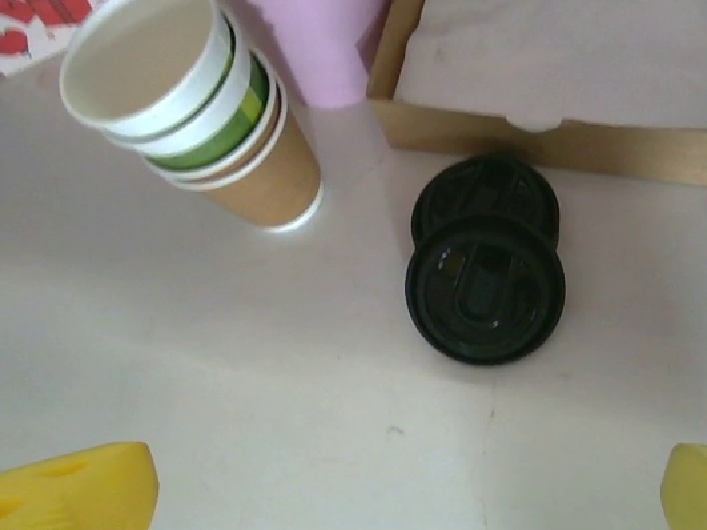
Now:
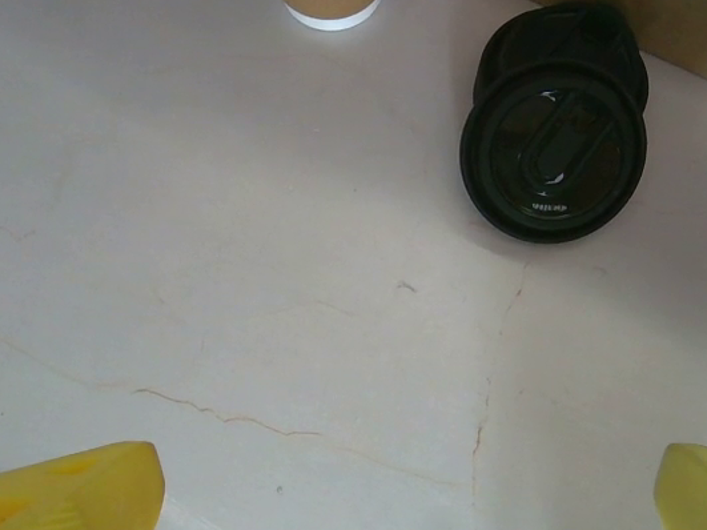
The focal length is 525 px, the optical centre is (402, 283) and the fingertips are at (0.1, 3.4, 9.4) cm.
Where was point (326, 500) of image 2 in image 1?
out of view
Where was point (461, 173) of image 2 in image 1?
[415, 325]
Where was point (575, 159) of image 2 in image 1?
[497, 293]
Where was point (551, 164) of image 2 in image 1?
[479, 303]
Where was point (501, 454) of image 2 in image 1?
out of view
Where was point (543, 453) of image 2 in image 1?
out of view
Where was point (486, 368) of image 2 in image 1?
[478, 490]
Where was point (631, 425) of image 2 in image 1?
[625, 520]
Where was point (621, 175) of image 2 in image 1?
[541, 295]
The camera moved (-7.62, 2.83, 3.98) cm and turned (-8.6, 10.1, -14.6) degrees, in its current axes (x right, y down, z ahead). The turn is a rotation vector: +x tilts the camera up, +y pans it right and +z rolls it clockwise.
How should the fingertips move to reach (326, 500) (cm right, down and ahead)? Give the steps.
In image 1: out of view, so can't triangulate
Depth: about 24.9 cm
Right of the camera = (x - centre x) * depth / focal length = (326 - 402) * 24.9 / 525 = -3.6 cm
Down from the camera = (y - centre y) * depth / focal length = (500 - 283) * 24.9 / 525 = 10.3 cm
From the fingertips = (right, down, depth) - fingertips = (-3.6, 10.3, 24.9) - (0.1, 3.4, 9.4) = (-3.7, 6.9, 15.5) cm
Would closing now pinch that exact spot? no
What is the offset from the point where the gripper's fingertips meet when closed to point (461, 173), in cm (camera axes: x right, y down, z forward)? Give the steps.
In image 1: (415, 325)
Lens distortion: small
Corrected for the turn = (415, 325) rotated by (8.6, -10.1, 14.6) degrees = (322, 237)
Shift in x = 322 - 461 = -139 px
Pixels from centre = 322 - 402 = -80 px
Depth = (focal length * move right - pixels from centre * move ahead) / shift = (525 * (-7.62) - (-80) * 3.98) / (-139) = (-4000.5 - (-318.4)) / (-139) = -3682.1 / (-139) = 26.5 cm
Right of the camera = (x - centre x) * depth / focal length = (461 - 402) * 26.5 / 525 = 3.0 cm
Down from the camera = (y - centre y) * depth / focal length = (173 - 283) * 26.5 / 525 = -5.6 cm
From the fingertips = (right, down, depth) - fingertips = (3.0, -5.6, 26.5) - (0.1, 3.4, 9.4) = (2.9, -9.0, 17.1) cm
Would closing now pinch that exact spot? no
